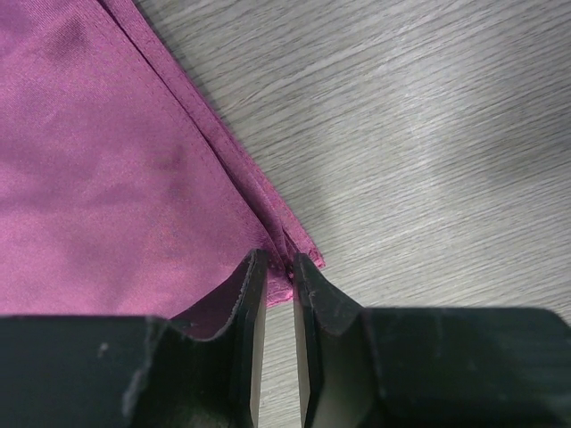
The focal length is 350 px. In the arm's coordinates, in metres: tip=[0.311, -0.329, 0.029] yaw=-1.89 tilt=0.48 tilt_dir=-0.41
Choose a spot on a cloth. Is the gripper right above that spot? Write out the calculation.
Cloth: at (136, 202)
Going straight down, the gripper lands at: (277, 247)
Offset right in the image ≈ -0.061 m
Offset up in the image ≈ 0.022 m
Image right, in the arm's axes = (cos(yaw), sin(yaw)) = (cos(-1.89), sin(-1.89)) = (-0.314, -0.949)
Image up, in the arm's axes = (-sin(yaw), cos(yaw)) = (0.949, -0.314)
Move = offset right × image right + offset up × image up = -0.061 × (-0.314, -0.949) + 0.022 × (0.949, -0.314) = (0.040, 0.051) m
Target = tip + move = (0.311, -0.329) + (0.040, 0.051) = (0.351, -0.278) m
Distance to move = √(0.040² + 0.051²) = 0.065 m
Lined up (within 0.02 m)? 0.065 ≥ 0.02, so no
